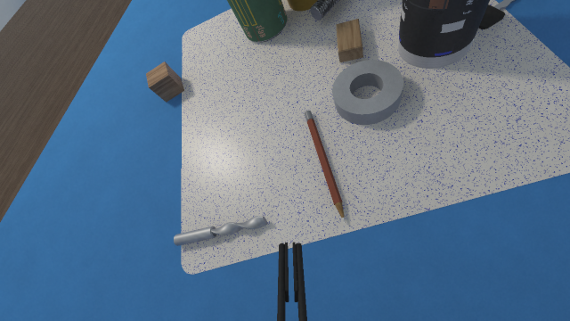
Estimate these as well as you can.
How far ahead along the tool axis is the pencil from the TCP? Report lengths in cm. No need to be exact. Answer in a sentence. Only counting the approach direction, the pencil is forward of the fingertip plane by 10cm.
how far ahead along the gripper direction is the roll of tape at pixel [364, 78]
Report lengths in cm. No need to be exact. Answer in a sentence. Along where the gripper points, the separation between its tips and the roll of tape is 17cm.
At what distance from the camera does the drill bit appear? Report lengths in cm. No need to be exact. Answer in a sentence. Measured from the camera, the drill bit is 24cm away.
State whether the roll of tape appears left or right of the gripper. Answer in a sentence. Measured against the claw, the roll of tape lies right.
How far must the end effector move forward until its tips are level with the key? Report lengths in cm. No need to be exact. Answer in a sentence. The fingertips would come level with the key after a forward move of 19cm.
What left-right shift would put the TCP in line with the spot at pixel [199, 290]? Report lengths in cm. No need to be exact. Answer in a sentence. To be in line with the spot at pixel [199, 290], the fingertips should slide 8cm to the left.
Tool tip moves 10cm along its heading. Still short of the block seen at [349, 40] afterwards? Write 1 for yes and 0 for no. 1
